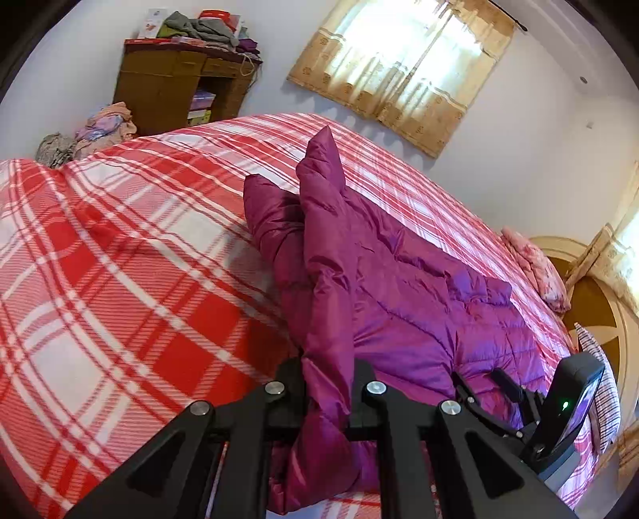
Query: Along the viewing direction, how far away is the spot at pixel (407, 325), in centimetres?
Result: 18.6
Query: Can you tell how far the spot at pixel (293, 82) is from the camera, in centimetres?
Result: 170.8
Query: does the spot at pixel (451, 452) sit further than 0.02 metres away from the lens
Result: Yep
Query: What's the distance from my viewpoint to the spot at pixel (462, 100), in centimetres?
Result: 147.0
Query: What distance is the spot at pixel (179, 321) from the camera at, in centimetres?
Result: 14.5
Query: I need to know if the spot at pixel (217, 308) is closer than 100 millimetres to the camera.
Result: Nope
